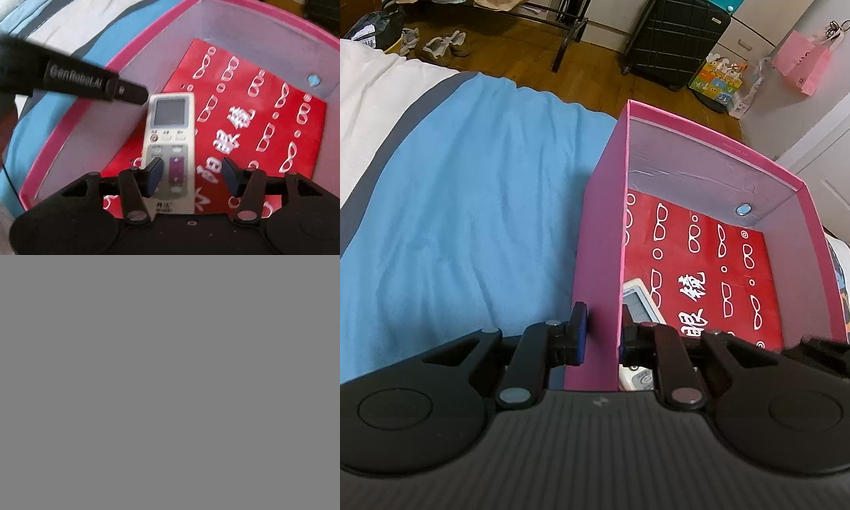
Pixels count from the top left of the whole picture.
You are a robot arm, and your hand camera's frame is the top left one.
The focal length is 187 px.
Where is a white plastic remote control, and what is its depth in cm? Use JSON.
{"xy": [169, 143], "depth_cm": 18.3}
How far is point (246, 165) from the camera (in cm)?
18.2
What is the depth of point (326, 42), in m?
0.149
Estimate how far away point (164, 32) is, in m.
0.178
